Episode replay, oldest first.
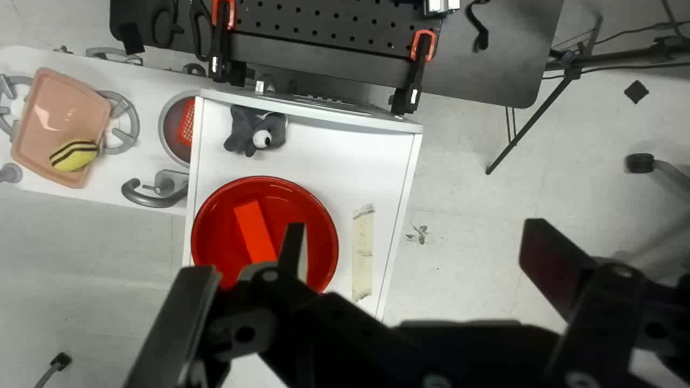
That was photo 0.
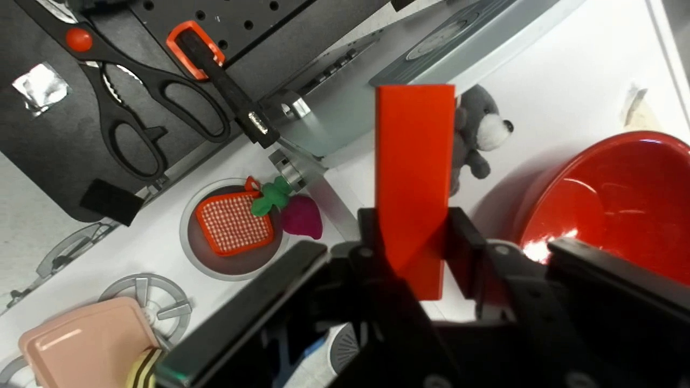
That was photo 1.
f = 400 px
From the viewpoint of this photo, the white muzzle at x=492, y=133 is eight inches away.
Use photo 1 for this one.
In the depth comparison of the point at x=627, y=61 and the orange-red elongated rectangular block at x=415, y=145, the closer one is the orange-red elongated rectangular block at x=415, y=145.
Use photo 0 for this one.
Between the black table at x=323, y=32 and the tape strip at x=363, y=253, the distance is twelve inches.
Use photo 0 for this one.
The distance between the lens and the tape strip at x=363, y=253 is nineteen inches.
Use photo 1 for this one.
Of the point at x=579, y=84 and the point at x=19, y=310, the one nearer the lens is the point at x=579, y=84.
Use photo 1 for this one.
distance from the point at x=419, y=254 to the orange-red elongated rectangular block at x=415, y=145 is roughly two inches
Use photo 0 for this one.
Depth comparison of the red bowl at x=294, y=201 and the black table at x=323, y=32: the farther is the black table.
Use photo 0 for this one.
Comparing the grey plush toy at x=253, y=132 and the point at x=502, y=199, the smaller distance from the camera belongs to the grey plush toy at x=253, y=132.
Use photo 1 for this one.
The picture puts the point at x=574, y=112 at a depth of eleven inches.
